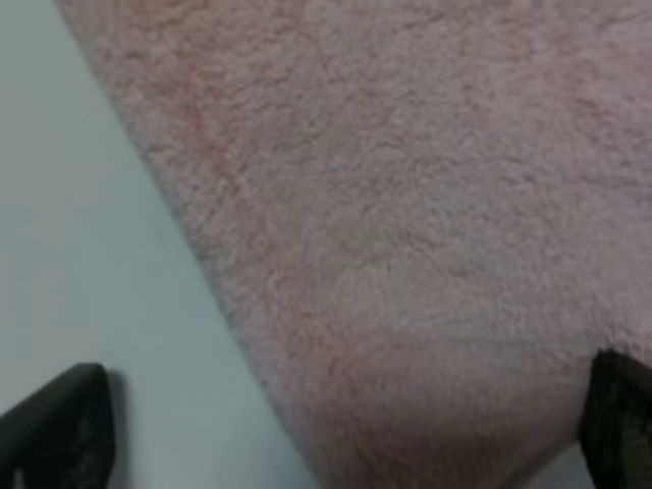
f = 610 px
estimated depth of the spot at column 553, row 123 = 10.0 cm
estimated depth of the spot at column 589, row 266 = 10.5 cm
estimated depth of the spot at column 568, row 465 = 11.7 cm
